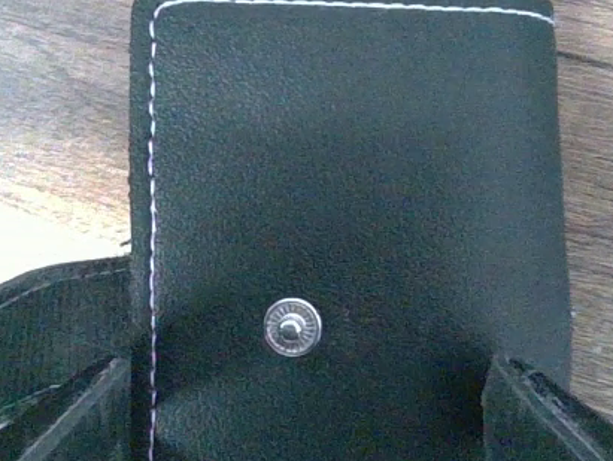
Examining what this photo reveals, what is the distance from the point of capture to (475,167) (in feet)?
0.297

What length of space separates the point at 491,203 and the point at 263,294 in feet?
0.126

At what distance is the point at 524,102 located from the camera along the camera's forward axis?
3.59 inches

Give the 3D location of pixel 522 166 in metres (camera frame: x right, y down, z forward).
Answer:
(0.034, -0.010, 0.092)

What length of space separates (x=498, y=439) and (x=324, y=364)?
2.9 centimetres

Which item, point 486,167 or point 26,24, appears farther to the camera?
point 26,24

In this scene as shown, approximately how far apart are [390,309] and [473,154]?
27 millimetres

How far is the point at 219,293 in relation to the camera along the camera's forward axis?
90 mm

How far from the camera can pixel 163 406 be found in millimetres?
90

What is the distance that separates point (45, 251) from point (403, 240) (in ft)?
0.317

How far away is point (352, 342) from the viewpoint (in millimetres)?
91

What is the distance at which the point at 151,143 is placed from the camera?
8.8 cm

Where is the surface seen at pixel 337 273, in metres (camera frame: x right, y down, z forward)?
(0.005, 0.007, 0.091)

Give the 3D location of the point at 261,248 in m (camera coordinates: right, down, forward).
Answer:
(-0.007, 0.003, 0.090)

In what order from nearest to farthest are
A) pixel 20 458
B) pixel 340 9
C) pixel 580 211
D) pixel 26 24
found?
pixel 20 458 → pixel 340 9 → pixel 580 211 → pixel 26 24

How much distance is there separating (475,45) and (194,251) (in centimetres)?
5.4

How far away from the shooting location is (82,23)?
0.448 feet

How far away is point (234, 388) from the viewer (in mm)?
91

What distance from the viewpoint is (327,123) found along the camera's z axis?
0.291 ft

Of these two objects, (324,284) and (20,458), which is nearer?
(20,458)

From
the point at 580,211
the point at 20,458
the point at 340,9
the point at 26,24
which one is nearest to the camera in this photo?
the point at 20,458

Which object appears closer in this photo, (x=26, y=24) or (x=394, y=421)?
(x=394, y=421)

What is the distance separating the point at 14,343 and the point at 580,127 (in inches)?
4.12
